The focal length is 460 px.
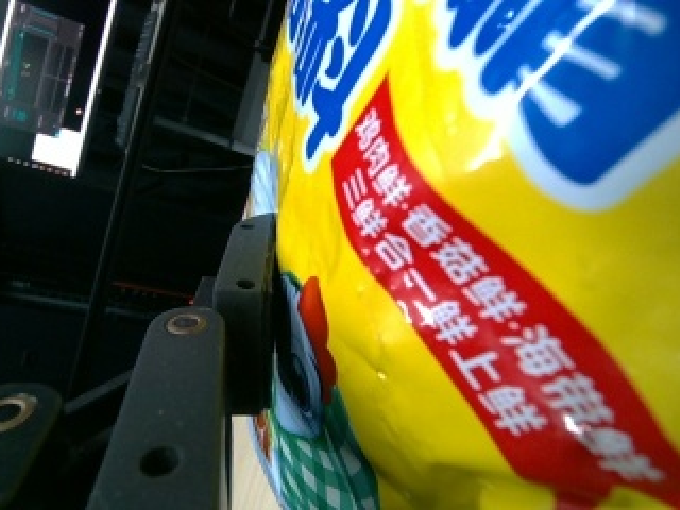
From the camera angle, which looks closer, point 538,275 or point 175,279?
point 538,275

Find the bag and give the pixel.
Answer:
[534,256]

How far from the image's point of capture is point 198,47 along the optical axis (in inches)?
74.12

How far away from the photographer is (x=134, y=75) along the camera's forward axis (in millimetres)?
1432

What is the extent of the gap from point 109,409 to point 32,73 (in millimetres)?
1778

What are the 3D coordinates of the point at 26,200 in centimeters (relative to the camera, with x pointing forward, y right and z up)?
(157.0, -113.7, 19.7)

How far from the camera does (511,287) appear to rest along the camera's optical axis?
51 mm

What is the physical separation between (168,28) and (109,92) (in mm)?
645

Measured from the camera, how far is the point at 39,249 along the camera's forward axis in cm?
174.5

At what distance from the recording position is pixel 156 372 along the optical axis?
0.218 ft

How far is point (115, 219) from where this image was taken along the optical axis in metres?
1.191

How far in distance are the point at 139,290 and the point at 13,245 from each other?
0.513 metres

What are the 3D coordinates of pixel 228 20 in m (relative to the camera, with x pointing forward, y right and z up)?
(1.308, -0.325, 0.683)

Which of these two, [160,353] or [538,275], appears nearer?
[538,275]

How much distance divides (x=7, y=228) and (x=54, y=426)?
2009 mm

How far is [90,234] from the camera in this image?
5.645 feet

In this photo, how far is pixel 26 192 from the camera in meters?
1.546

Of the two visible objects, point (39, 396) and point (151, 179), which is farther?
point (151, 179)
